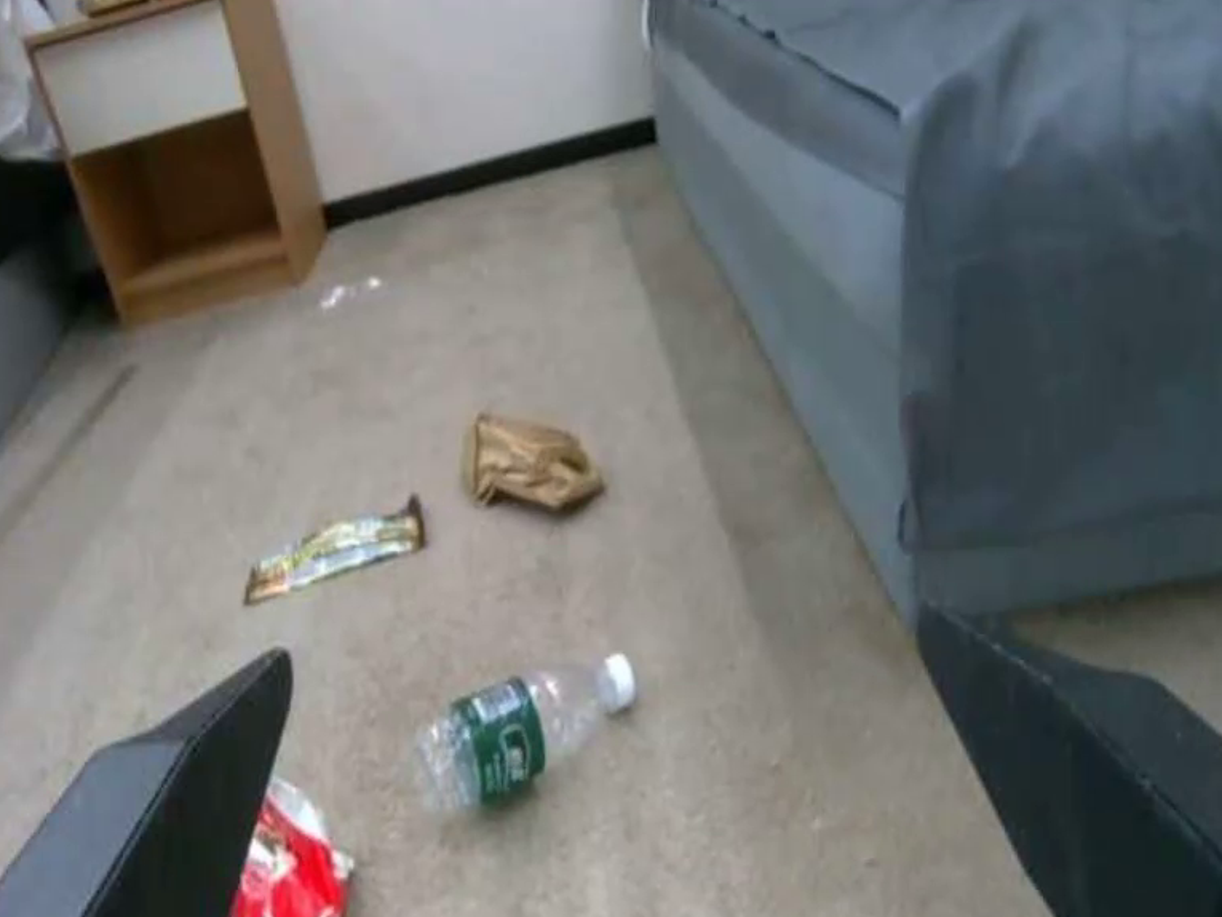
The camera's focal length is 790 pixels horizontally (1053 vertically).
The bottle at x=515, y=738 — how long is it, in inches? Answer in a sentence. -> The actual length of the bottle at x=515, y=738 is close to 7.0in.
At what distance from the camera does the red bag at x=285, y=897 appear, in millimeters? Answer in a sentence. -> In this image, the depth of the red bag at x=285, y=897 is roughly 524mm.
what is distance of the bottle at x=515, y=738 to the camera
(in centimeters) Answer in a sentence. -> In this image, the depth of the bottle at x=515, y=738 is roughly 56.6cm.
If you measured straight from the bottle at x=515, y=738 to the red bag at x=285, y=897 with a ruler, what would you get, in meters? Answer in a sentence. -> The estimated distance from the red bag at x=285, y=897 to the bottle at x=515, y=738 is 0.173m.
